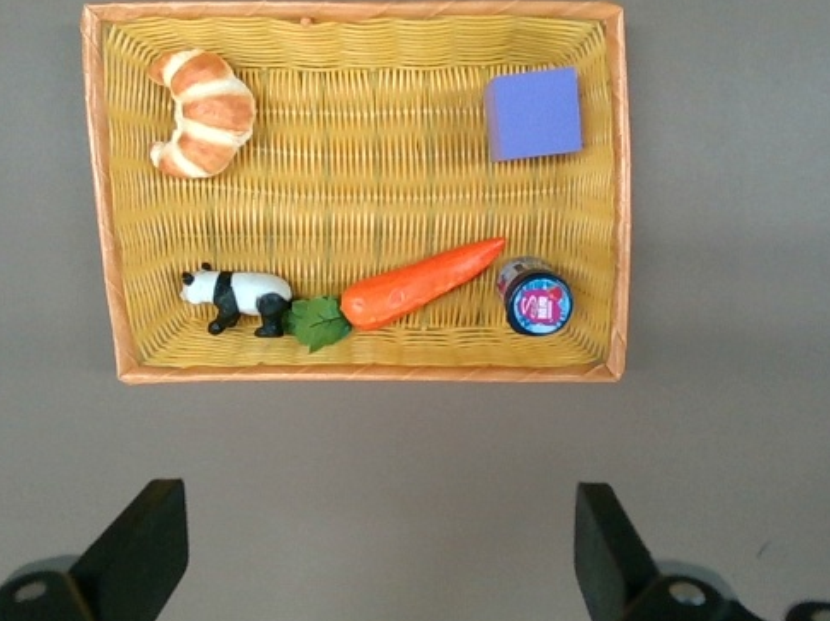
[request] If a finger tracing straight across the picture must touch the purple block at (531,106) before the croissant at (214,101), does it start from the right or left?
A. right
B. left
[reply] A. right
[request] Would denying that the purple block at (531,106) is to the right of the croissant at (214,101) be a mistake?
A. yes
B. no
[reply] A. yes
[request] If the carrot at (373,302) and the small bottle at (537,297) got mixed up and traded places, where would the small bottle at (537,297) sit relative to the carrot at (373,302) afterward, left or right?
A. right
B. left
[reply] B. left
